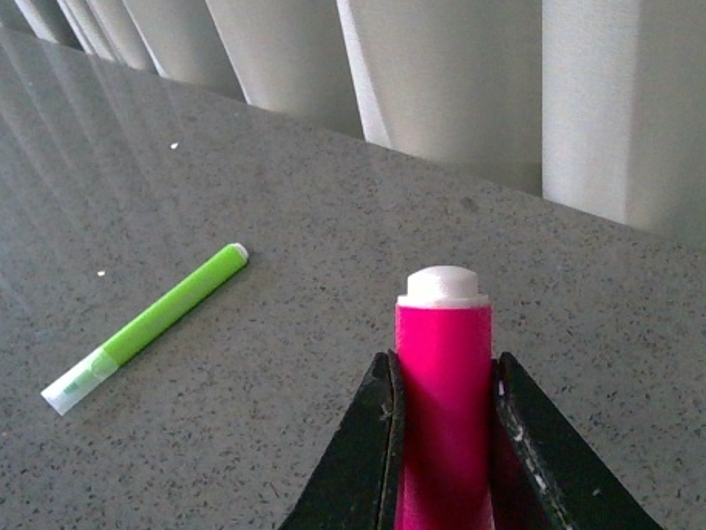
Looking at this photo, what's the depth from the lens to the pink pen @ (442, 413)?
Close to 0.09 m.
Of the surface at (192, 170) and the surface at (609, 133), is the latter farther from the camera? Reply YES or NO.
NO
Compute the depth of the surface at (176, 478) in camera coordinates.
Depth: 0.29 m.
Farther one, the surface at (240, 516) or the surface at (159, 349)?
The surface at (159, 349) is more distant.
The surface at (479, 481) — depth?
0.09 m.
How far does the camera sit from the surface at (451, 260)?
Around 0.36 m.
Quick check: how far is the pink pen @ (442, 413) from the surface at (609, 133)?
About 0.27 m, straight-line.
